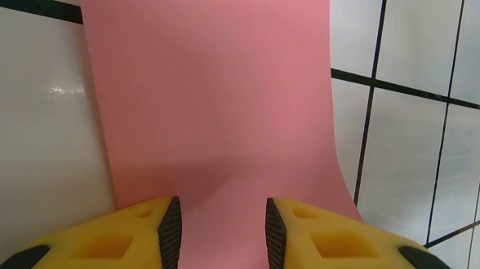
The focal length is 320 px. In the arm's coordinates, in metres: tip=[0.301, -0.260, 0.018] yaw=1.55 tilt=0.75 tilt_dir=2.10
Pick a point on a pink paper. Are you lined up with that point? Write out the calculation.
Pink paper: at (210, 59)
Going straight down, the gripper lands at: (207, 202)
Gap right in the image ≈ 0.001 m
Gap up in the image ≈ 0.044 m
Image right, in the arm's axes = (cos(yaw), sin(yaw)) = (cos(1.55), sin(1.55)) = (0.021, 1.000)
Image up, in the arm's axes = (-sin(yaw), cos(yaw)) = (-1.000, 0.021)
Move = gap right × image right + gap up × image up = 0.001 × (0.021, 1.000) + 0.044 × (-1.000, 0.021) = (-0.044, 0.002) m
Target = tip + move = (0.301, -0.260) + (-0.044, 0.002) = (0.257, -0.258) m
Length of the move = √((-0.044)² + 0.002²) = 0.044 m
Lined up (within 0.02 m)? 0.044 ≥ 0.02, so no
